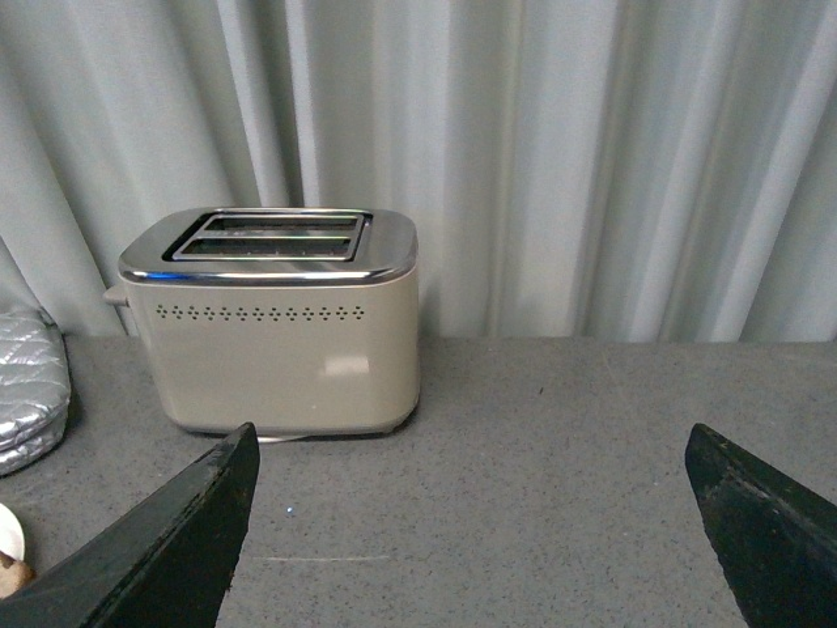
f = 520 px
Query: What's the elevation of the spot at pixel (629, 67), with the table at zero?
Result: 308 mm
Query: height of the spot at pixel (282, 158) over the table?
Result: 215 mm
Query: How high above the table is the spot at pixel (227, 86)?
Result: 291 mm
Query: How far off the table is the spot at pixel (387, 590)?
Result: 0 mm
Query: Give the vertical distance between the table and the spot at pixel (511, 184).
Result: 180 mm
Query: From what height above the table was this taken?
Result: 351 mm
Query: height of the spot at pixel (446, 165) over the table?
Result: 213 mm
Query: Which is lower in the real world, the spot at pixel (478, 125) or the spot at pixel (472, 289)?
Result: The spot at pixel (472, 289)
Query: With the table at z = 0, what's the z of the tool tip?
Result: 281 mm
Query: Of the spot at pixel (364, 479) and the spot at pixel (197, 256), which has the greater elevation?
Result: The spot at pixel (197, 256)
